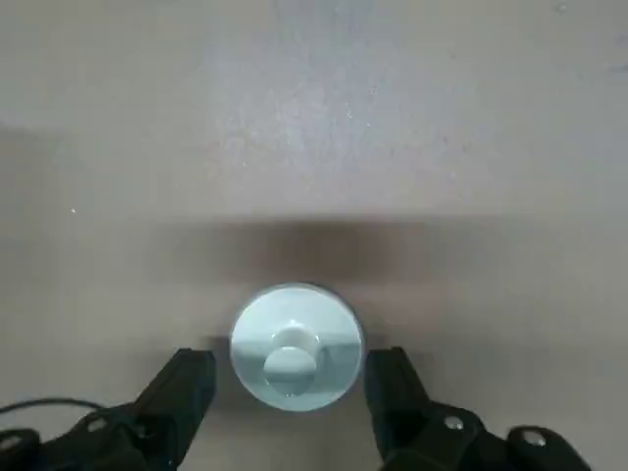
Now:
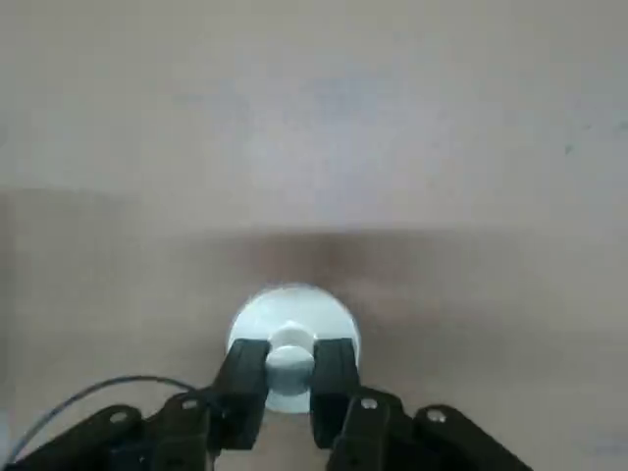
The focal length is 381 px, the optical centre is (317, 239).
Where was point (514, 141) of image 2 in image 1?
[561, 50]
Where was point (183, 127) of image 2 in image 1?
[119, 34]
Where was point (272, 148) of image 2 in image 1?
[236, 62]
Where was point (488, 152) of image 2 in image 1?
[524, 65]
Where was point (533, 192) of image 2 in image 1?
[584, 120]
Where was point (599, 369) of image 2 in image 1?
out of view
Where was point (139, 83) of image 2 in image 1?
out of view
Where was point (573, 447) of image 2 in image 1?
out of view
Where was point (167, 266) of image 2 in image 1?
[102, 222]
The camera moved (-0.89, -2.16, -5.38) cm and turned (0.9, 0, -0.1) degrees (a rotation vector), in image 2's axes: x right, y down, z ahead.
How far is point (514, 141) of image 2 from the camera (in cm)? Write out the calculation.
In image 1: (561, 50)
Lens distortion: small
Without the rotation = (561, 50) rotated by (-0.9, 0, 0.1) degrees = (559, 58)
Shift in y = 58 - 141 = -83 px
Pixels from centre = 58 - 239 = -181 px
Depth = (focal length * move down - pixels from centre * move ahead) / shift = (381 * (-2.16) - (-181) * (-5.38)) / (-83) = (-822.96 - 973.78) / (-83) = -1796.74 / (-83) = 21.6 cm
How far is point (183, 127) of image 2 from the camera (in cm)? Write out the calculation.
In image 1: (119, 34)
Lens distortion: small
Without the rotation = (119, 34) rotated by (-0.9, 0, 0.1) degrees = (121, 41)
Shift in y = 41 - 127 = -86 px
Pixels from centre = 41 - 239 = -198 px
Depth = (focal length * move down - pixels from centre * move ahead) / shift = (381 * (-2.16) - (-198) * (-5.38)) / (-86) = (-822.96 - 1065.24) / (-86) = -1888.2 / (-86) = 22.0 cm
